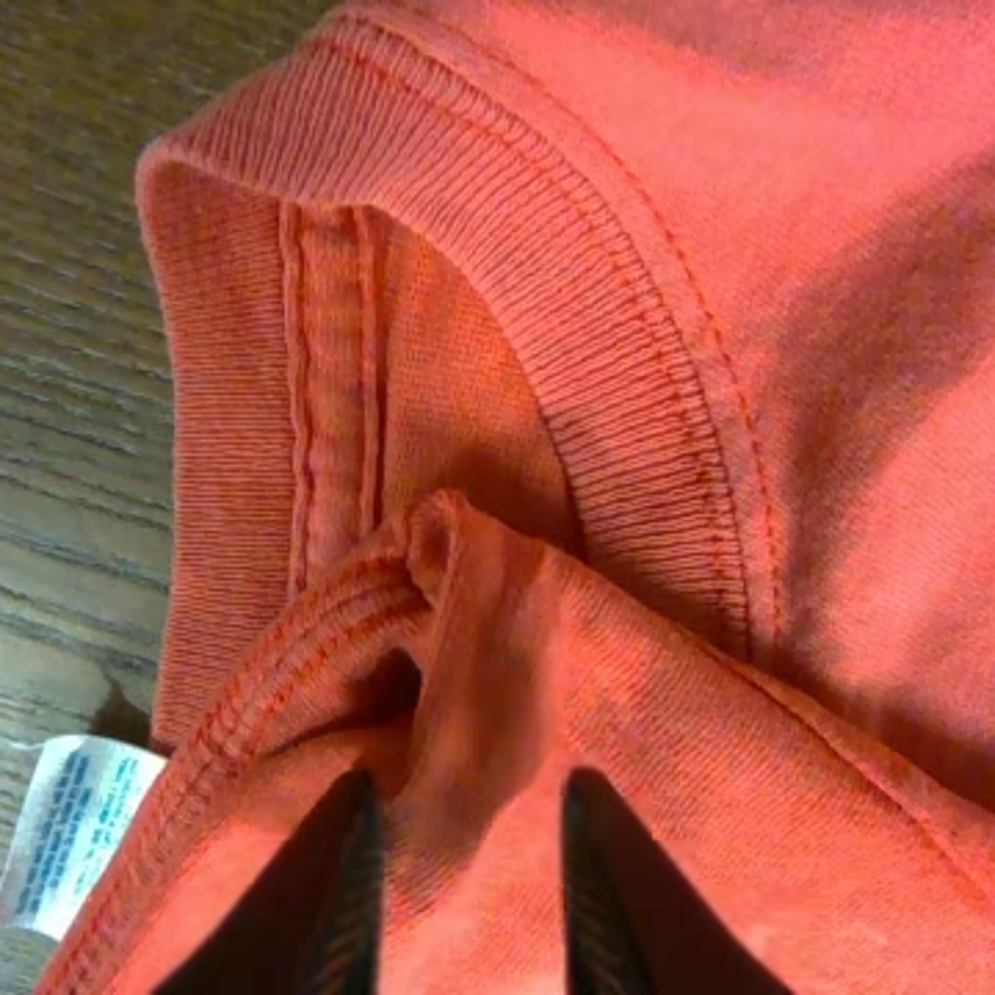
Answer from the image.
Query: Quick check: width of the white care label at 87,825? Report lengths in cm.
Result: 1.4 centimetres
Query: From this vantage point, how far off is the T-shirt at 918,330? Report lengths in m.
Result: 0.107 metres
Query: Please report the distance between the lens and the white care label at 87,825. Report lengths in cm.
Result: 12.2 centimetres
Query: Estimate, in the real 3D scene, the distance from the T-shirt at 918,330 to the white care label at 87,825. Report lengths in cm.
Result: 12.5 centimetres
